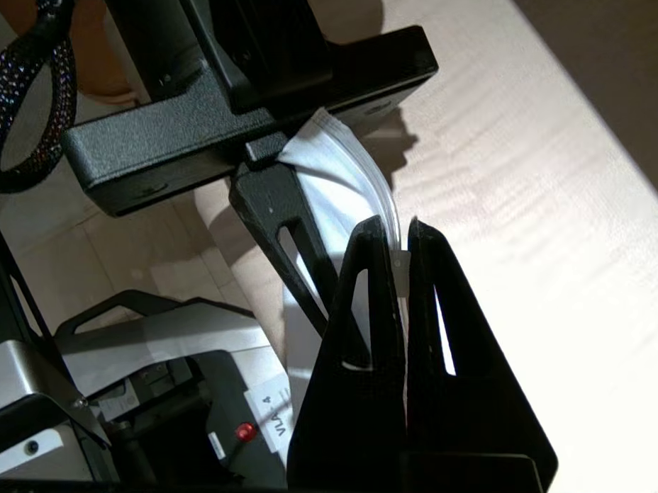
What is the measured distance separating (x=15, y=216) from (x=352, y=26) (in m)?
1.180

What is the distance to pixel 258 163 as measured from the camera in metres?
0.156

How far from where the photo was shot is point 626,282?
217 mm

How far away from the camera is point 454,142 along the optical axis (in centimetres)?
24.0

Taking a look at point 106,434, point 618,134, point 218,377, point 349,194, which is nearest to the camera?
point 349,194

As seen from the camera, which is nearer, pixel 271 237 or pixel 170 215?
pixel 271 237

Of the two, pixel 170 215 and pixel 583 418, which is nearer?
pixel 583 418

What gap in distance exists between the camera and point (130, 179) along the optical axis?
143 mm

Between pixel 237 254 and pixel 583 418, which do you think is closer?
pixel 583 418

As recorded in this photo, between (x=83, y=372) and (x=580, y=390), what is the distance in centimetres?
77.6

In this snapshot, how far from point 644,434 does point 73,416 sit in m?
0.448

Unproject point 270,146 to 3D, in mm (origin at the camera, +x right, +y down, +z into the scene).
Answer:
(-19, -33, 154)

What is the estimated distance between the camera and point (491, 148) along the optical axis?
0.778ft

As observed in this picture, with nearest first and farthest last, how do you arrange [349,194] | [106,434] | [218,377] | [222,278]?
[349,194], [106,434], [218,377], [222,278]

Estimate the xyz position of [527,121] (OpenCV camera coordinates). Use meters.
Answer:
(0.107, -0.067, 0.238)

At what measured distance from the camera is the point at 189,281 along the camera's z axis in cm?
105.9

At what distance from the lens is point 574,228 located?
0.224 m

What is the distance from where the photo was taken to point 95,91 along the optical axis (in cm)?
63.0

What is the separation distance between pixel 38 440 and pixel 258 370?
1.207 ft

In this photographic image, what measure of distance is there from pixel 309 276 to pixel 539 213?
0.442 feet

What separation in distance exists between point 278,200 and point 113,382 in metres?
0.727

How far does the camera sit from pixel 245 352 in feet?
2.455

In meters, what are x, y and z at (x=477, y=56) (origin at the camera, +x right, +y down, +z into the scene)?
(0.082, -0.106, 0.248)
